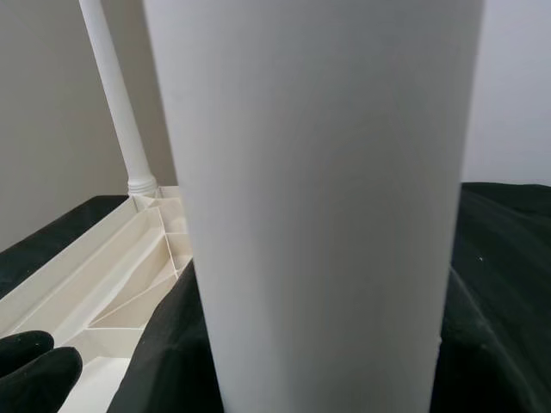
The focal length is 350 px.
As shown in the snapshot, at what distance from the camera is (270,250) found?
0.05 meters

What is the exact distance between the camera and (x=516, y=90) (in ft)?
1.47

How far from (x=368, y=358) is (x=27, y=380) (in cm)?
14.9

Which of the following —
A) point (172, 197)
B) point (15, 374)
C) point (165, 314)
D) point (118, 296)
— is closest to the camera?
point (165, 314)

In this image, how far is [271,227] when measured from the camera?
0.05m

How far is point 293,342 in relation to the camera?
0.195ft

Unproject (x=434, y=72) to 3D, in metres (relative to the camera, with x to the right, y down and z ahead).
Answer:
(0.021, -0.017, 0.047)

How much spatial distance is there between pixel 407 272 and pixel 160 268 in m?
0.41

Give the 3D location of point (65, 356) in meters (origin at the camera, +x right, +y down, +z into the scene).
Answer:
(-0.096, 0.071, 0.157)

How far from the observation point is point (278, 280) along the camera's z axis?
0.182 ft

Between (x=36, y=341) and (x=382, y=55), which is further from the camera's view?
(x=36, y=341)

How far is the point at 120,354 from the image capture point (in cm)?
30.9

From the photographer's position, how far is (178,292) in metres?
0.07

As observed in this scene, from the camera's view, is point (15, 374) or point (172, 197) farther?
point (172, 197)

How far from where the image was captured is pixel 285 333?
59 mm

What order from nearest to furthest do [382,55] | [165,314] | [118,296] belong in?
[382,55] → [165,314] → [118,296]

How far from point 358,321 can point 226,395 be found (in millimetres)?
29

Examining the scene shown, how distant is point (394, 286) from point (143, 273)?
41.4cm

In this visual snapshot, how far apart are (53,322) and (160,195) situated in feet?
0.88

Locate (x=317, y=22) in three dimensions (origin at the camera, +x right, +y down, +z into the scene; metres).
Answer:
(0.005, -0.022, 0.044)

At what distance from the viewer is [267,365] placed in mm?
61

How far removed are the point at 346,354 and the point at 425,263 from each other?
0.02 m

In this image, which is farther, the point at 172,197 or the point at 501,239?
the point at 172,197
